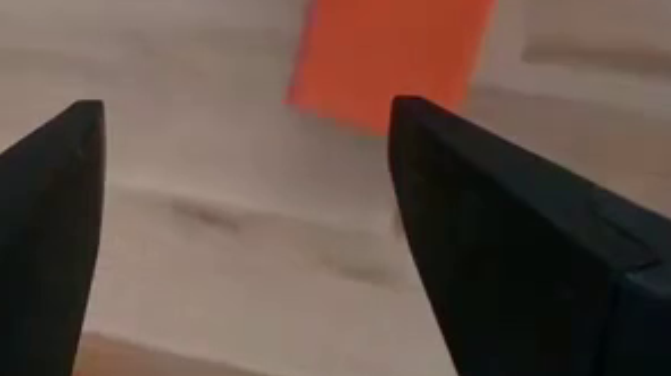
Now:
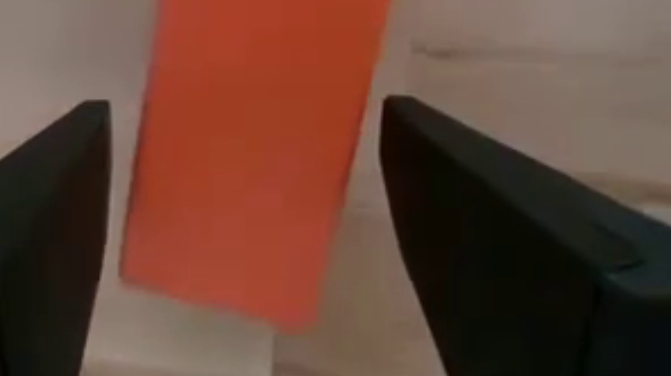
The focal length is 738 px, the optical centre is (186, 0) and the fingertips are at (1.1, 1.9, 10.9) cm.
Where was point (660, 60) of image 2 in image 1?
out of view
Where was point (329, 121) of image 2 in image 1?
out of view
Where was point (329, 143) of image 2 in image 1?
[468, 6]
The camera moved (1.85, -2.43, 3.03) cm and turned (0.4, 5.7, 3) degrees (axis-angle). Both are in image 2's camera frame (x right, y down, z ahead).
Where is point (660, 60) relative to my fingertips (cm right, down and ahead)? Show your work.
In image 1: out of view, so can't triangulate
Estimated depth ≈ 11.8 cm
Right of the camera = (x − centre x) × depth ÷ focal length = (660 − 186) × 11.8 ÷ 738 = 7.6 cm
Down from the camera = (y − centre y) × depth ÷ focal length = (60 − 0) × 11.8 ÷ 738 = 1.0 cm
From the fingertips = (right, down, depth) − fingertips = (7.6, 1.0, 11.8) − (1.1, 1.9, 10.9) = (6.5, -0.9, 0.9) cm
Between the fingers? no
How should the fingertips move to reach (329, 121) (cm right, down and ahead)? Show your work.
In image 1: out of view, so can't triangulate
Estimated depth ≈ 9.7 cm
Right of the camera = (x − centre x) × depth ÷ focal length = (329 − 186) × 9.7 ÷ 738 = 1.9 cm
Down from the camera = (y − centre y) × depth ÷ focal length = (121 − 0) × 9.7 ÷ 738 = 1.6 cm
From the fingertips = (right, down, depth) − fingertips = (1.9, 1.6, 9.7) − (1.1, 1.9, 10.9) = (0.8, -0.3, -1.2) cm
Between the fingers? yes
